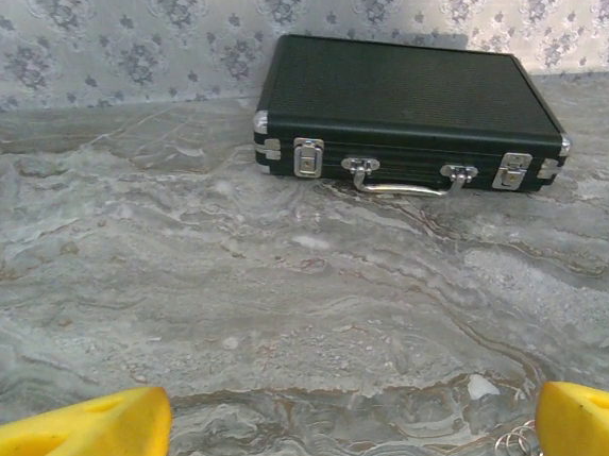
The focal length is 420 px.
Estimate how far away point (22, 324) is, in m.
0.295
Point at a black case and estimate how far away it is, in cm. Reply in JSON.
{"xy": [386, 117], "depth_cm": 38.5}
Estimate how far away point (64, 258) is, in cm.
33.6
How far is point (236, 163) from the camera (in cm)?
43.3
